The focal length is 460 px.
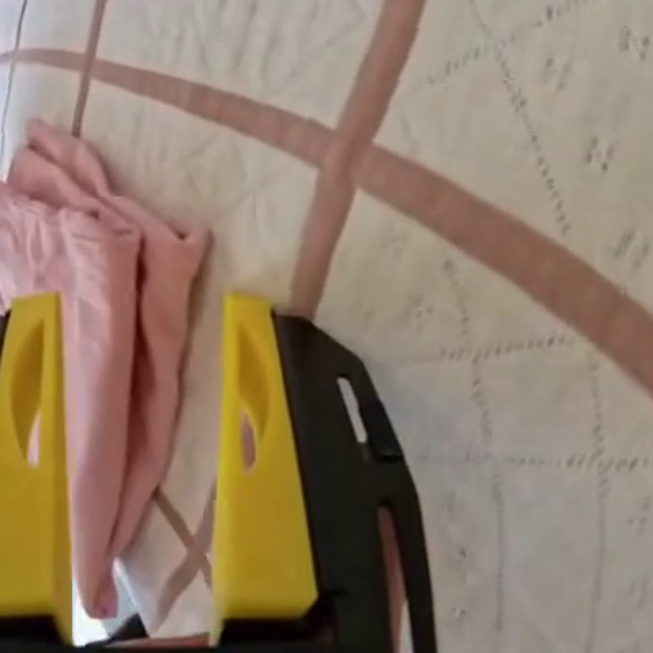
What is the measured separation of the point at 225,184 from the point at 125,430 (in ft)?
0.352

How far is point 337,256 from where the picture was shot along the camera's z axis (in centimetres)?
12.1

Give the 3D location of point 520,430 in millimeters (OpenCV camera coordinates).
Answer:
(42, 21, 96)

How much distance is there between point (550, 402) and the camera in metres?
0.090

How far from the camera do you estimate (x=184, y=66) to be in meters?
0.149

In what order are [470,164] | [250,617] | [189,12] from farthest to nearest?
1. [189,12]
2. [470,164]
3. [250,617]

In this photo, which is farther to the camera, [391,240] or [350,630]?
[391,240]

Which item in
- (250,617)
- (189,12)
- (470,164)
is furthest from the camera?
(189,12)

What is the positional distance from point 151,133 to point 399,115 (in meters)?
0.112

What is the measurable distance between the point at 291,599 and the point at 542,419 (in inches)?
2.40

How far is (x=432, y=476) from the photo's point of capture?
0.112 meters

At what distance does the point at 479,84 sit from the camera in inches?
3.51

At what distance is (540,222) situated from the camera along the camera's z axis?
8.7 centimetres

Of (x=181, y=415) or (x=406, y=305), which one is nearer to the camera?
(x=406, y=305)

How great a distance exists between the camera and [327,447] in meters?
0.086

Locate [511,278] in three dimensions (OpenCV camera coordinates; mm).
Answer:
(38, -10, 93)

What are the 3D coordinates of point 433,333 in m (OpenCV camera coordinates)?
(0.024, 0.001, 0.107)

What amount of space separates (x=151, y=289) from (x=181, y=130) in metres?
0.061

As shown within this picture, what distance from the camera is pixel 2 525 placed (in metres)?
0.054

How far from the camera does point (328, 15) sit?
4.29 inches

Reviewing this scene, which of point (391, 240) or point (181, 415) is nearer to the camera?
point (391, 240)

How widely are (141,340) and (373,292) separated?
98 millimetres

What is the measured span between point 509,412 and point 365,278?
1.81 inches
